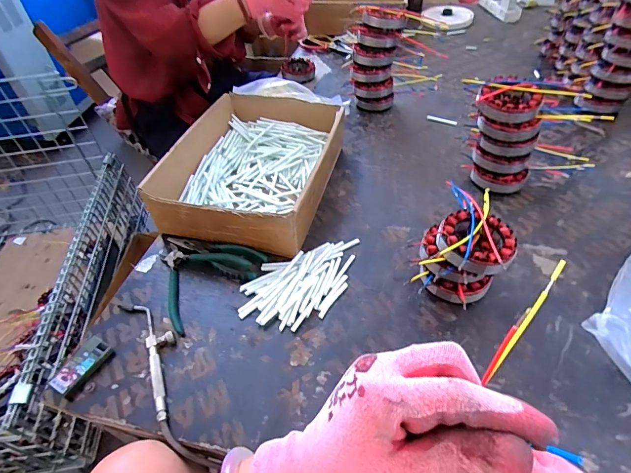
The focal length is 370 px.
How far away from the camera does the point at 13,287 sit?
3.705 ft

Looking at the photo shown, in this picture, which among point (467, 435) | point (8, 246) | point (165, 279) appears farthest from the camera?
point (8, 246)

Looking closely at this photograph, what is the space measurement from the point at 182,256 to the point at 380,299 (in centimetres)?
28.8

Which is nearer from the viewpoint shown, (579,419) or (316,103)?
(579,419)

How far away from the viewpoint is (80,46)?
1101 mm

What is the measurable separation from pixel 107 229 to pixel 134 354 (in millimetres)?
709

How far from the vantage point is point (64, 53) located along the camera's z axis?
105.8 centimetres

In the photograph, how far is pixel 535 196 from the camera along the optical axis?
628mm

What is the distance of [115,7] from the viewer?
0.760 m

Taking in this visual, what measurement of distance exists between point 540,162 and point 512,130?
0.182m

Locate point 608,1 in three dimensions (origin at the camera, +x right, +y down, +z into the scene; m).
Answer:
(0.561, -0.452, 0.727)

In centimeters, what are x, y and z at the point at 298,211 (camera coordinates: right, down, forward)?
(-2.3, -3.3, 49.0)

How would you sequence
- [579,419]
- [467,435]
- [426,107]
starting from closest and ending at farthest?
[467,435] → [579,419] → [426,107]

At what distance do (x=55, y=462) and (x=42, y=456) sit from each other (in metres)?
0.033

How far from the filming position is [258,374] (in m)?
0.426

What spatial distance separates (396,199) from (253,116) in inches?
13.13

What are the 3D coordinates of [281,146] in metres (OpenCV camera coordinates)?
(-0.066, -0.172, 0.710)

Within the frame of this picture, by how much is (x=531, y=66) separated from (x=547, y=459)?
1.026 m

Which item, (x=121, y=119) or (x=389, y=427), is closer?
(x=389, y=427)

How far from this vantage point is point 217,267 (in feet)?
1.721

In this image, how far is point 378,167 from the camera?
27.49 inches

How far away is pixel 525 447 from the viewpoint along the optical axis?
164 mm

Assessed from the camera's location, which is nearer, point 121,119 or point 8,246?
point 121,119
